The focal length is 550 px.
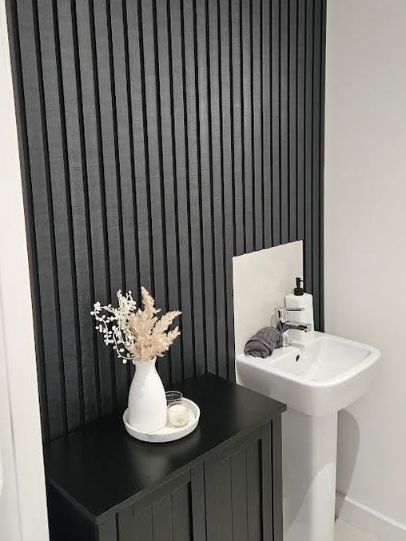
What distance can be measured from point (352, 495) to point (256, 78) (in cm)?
187

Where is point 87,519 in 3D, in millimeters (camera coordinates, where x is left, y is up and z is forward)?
(260, -556, 1273)

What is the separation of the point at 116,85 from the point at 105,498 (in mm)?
1097

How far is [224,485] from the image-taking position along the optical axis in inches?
61.7

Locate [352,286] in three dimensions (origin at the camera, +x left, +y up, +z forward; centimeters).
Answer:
(-64, -7, 239)

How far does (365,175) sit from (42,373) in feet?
4.84

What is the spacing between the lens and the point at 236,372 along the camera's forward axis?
6.99ft

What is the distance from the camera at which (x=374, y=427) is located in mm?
2434

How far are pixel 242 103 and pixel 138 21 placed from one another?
0.52 m

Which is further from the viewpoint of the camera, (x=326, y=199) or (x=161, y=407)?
(x=326, y=199)

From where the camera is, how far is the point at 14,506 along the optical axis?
106 cm

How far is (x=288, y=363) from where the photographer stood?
217 cm

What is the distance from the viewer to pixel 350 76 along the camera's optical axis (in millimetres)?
2205

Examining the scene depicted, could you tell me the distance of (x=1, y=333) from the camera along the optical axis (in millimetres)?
1026

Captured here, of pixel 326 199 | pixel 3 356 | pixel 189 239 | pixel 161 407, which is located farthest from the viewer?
pixel 326 199

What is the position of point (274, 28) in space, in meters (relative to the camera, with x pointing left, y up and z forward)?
(-0.27, 0.91, 2.01)

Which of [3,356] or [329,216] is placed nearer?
[3,356]

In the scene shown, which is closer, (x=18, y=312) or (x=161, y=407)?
(x=18, y=312)

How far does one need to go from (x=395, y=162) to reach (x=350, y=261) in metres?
0.46

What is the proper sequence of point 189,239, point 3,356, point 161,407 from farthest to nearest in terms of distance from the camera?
point 189,239 → point 161,407 → point 3,356

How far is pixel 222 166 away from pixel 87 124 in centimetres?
57

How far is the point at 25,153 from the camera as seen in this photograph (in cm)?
140

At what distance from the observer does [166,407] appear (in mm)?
1572
